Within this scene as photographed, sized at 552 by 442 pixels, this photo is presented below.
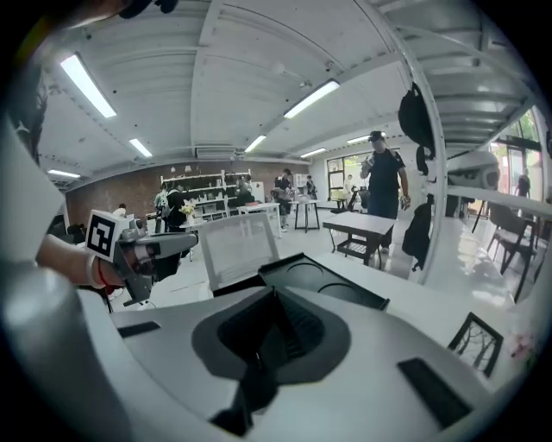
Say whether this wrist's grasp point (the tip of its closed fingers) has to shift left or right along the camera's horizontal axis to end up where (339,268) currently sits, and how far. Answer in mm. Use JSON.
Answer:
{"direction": "right", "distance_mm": 215}

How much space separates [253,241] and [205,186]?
4.071 meters

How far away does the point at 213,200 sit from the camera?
4100mm

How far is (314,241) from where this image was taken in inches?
104.39

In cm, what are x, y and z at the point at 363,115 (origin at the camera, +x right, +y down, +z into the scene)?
(217.3, -274.1, 241.1)

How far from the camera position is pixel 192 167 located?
382.9 centimetres

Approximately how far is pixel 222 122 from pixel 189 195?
2.455 m

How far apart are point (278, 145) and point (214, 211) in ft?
11.263

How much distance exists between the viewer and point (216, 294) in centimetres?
26.1

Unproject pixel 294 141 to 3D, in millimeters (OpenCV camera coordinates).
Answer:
(578, -2969, 4297)

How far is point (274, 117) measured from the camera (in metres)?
2.719

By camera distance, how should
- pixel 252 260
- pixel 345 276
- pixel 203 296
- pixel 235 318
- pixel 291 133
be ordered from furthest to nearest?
pixel 291 133 > pixel 252 260 > pixel 203 296 > pixel 345 276 > pixel 235 318

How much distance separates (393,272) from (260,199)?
4689mm

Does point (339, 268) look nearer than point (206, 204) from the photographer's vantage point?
Yes

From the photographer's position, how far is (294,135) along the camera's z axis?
3.804m

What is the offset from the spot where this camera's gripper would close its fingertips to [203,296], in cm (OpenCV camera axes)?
(-40.2, 35.5, 49.0)

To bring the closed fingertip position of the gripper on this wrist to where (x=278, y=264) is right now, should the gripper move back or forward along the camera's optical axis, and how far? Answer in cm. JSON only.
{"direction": "forward", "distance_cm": 22.1}

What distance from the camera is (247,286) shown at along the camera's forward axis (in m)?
0.298

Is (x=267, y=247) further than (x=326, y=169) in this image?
No

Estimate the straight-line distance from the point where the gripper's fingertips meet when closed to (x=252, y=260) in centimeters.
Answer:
74.6

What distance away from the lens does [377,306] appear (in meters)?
0.165

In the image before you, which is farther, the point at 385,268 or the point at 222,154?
the point at 222,154

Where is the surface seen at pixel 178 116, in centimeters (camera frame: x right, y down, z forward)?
(-209.1, -220.3, 186.5)

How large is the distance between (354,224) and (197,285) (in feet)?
6.868

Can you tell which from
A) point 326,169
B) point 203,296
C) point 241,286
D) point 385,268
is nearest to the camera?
point 241,286

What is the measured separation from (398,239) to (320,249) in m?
1.808

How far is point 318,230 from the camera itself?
3.329 metres
